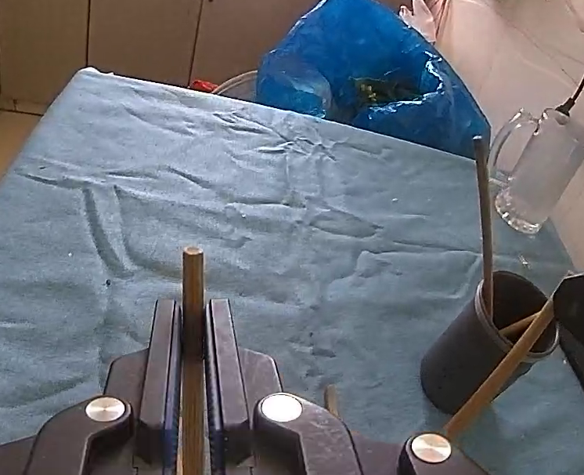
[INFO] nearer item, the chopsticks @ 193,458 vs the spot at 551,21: the chopsticks @ 193,458
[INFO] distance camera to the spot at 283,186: 521 mm
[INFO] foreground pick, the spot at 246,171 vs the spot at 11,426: the spot at 11,426
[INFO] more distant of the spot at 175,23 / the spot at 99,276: the spot at 175,23
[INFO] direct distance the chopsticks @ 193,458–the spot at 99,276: 281 mm
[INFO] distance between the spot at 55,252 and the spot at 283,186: 254 mm
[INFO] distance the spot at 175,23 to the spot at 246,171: 1120 mm
